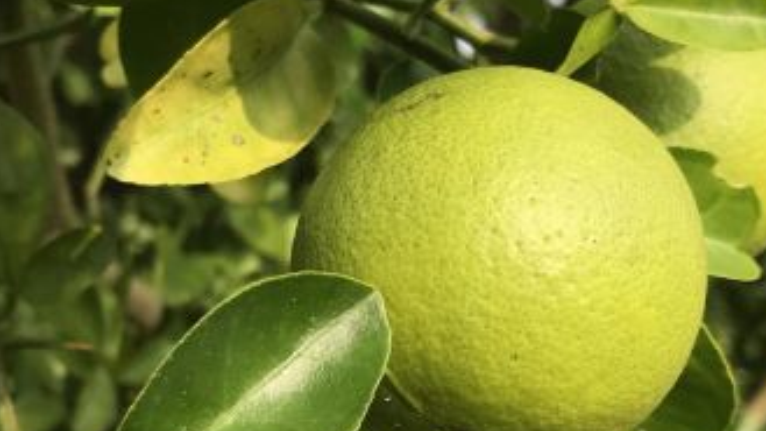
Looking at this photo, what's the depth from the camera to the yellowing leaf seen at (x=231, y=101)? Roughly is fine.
17 in

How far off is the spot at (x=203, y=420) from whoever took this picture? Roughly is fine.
15 in

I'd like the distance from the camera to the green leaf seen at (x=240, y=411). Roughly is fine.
15 in

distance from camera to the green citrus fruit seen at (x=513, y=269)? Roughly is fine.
15 in

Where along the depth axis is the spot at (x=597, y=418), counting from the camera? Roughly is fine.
15 in

